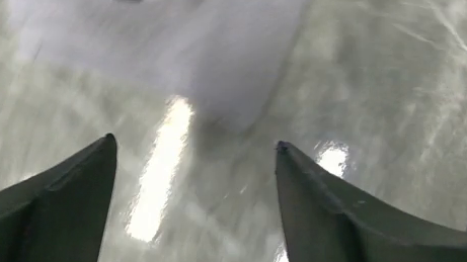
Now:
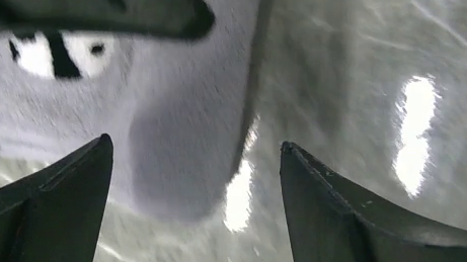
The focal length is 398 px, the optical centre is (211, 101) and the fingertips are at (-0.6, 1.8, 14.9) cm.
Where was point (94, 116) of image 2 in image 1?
[146, 35]
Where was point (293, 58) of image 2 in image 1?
[336, 28]
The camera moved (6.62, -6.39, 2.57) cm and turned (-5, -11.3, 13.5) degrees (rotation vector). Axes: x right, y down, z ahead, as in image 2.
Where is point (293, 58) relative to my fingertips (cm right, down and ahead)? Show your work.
In image 1: (336, 28)
Lens distortion: small
Corrected for the turn = (336, 28) rotated by (5, 11.3, -13.5) degrees = (405, -56)
Parallax in y = -56 − 58 = -114 px
Pixels from centre = -56 − 101 = -157 px
Depth = (focal length × move down − pixels from centre × move ahead) ÷ parallax = (398 × (-6.39) − (-157) × 2.57) ÷ (-114) = (-2543.22 − (-403.49)) ÷ (-114) = -2139.73 ÷ (-114) = 18.8 cm
Right of the camera = (x − centre x) × depth ÷ focal length = (293 − 211) × 18.8 ÷ 398 = 3.9 cm
Down from the camera = (y − centre y) × depth ÷ focal length = (58 − 101) × 18.8 ÷ 398 = -2.0 cm
From the fingertips = (right, down, depth) − fingertips = (3.9, -2.0, 18.8) − (-0.6, 1.8, 14.9) = (4.5, -3.8, 3.9) cm
Between the fingers? no
